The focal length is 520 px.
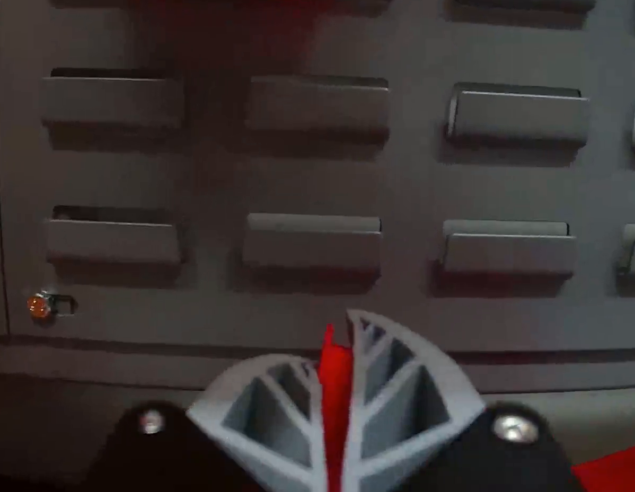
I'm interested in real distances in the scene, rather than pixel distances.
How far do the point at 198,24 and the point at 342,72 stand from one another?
5.4 centimetres

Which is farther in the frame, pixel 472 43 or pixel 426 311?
pixel 426 311

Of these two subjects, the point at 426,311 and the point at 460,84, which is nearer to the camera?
the point at 460,84

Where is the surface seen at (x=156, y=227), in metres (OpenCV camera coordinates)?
(-0.058, -0.006, 0.185)

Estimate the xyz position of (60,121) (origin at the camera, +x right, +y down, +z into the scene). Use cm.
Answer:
(-9.2, -4.3, 17.7)

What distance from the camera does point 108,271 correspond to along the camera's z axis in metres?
0.19

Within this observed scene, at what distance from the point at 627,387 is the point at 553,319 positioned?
55mm

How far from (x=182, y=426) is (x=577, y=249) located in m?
0.17

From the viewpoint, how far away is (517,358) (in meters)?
0.21

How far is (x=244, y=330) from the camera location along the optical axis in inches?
7.87

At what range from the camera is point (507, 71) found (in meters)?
0.18

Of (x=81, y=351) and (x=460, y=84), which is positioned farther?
(x=81, y=351)

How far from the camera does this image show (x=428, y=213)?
189 mm

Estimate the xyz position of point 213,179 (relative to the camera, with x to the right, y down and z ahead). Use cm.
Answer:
(-3.8, -2.3, 18.5)

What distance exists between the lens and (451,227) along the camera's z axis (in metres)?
0.19

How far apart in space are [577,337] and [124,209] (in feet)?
0.60

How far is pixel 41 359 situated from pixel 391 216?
0.15 meters

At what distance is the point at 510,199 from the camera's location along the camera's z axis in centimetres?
18.7

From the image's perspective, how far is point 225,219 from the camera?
0.619 ft

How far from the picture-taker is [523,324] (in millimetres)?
200

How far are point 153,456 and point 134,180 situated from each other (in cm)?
12.8
